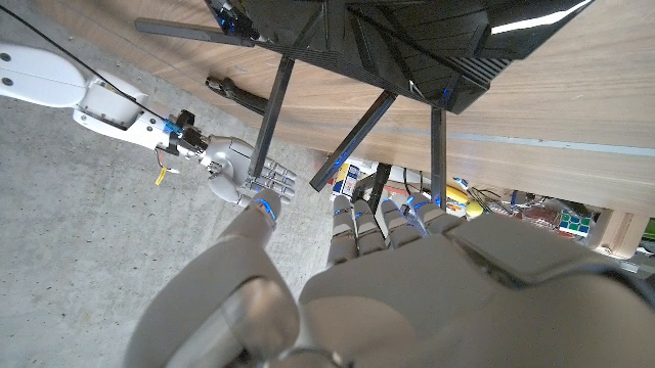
<question>Could you tell me how far apart the surface at <383, 33> and the router at pixel <410, 46> really are?
A. 33 mm
B. 47 mm
C. 23 mm</question>
<answer>C. 23 mm</answer>
<question>Please tell me whether the surface at <342, 102> or the router at pixel <410, 46> is farther from the camera.
A. the router at pixel <410, 46>
B. the surface at <342, 102></question>
<answer>B. the surface at <342, 102></answer>
<question>Between the surface at <581, 61> and the surface at <532, 171>, which is at greater depth?
A. the surface at <532, 171>
B. the surface at <581, 61></question>
<answer>A. the surface at <532, 171></answer>
<question>At what distance from the camera does the surface at <151, 39> appear?
A. 257 mm
B. 428 mm</question>
<answer>B. 428 mm</answer>
<question>In this image, which is closer: the surface at <383, 33> or the surface at <268, 57>?
A. the surface at <268, 57>
B. the surface at <383, 33></question>
<answer>B. the surface at <383, 33></answer>
<question>Next, the distance between the surface at <342, 102> and the surface at <151, 39>.
A. 678 mm
B. 380 mm</question>
<answer>B. 380 mm</answer>
